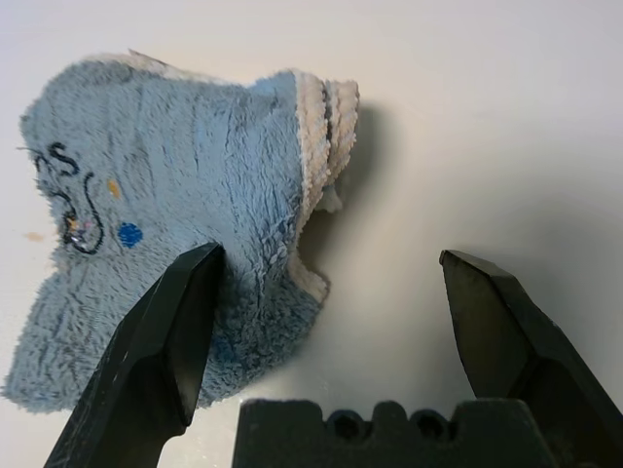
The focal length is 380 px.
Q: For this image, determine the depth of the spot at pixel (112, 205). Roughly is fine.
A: Roughly 138 mm from the viewpoint.
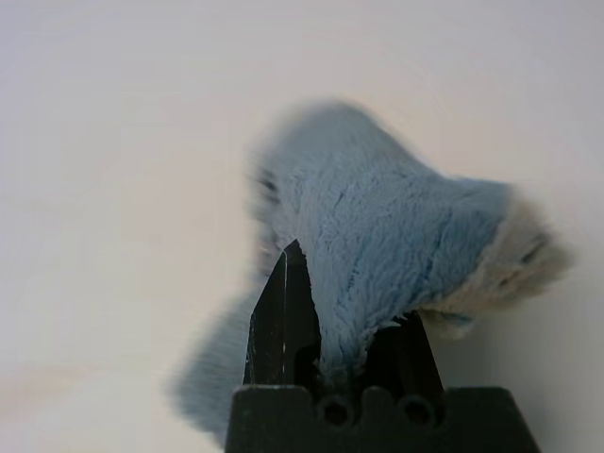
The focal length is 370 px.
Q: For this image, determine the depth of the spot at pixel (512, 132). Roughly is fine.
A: Roughly 168 mm from the viewpoint.
